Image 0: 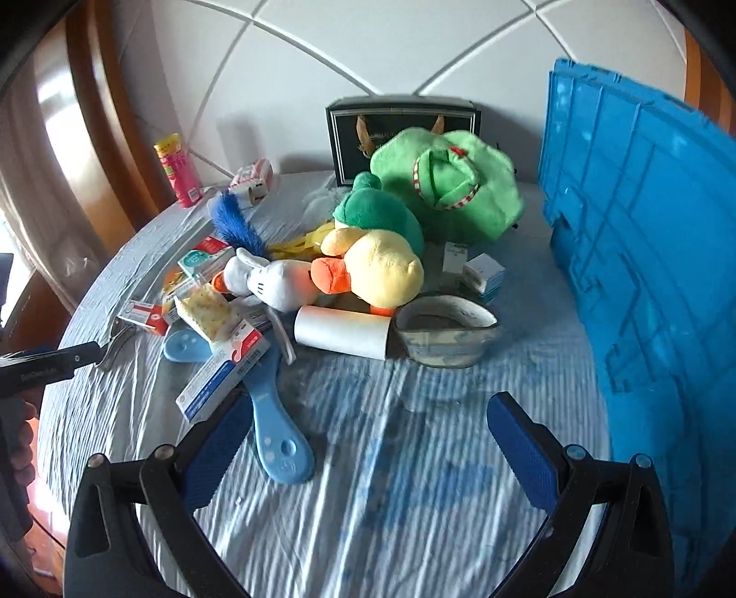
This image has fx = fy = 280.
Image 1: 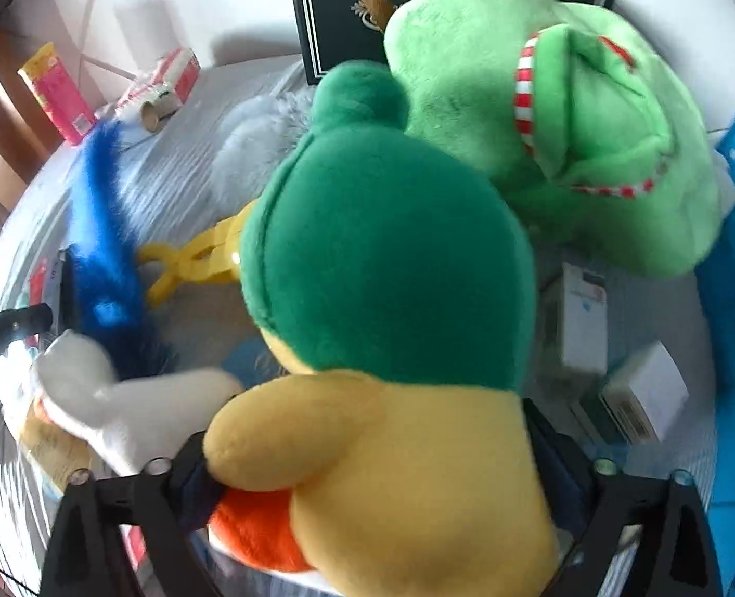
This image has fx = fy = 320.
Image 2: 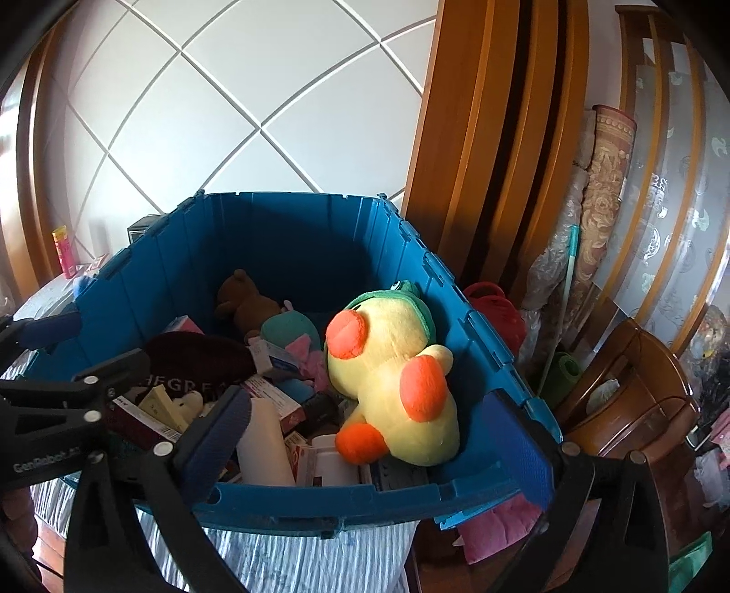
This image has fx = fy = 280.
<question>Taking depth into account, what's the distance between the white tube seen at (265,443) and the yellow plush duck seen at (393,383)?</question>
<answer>12 cm.</answer>
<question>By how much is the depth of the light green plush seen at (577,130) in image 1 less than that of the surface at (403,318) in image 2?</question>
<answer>13 cm.</answer>
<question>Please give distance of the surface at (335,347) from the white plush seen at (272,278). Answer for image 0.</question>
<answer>10 cm.</answer>
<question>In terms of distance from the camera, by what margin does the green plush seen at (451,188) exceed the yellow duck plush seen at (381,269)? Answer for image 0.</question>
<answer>8 cm.</answer>
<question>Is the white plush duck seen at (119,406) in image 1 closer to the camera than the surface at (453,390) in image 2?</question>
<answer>Yes.</answer>
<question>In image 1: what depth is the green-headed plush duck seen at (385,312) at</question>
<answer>8 cm.</answer>
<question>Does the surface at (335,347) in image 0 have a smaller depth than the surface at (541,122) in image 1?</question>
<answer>No.</answer>
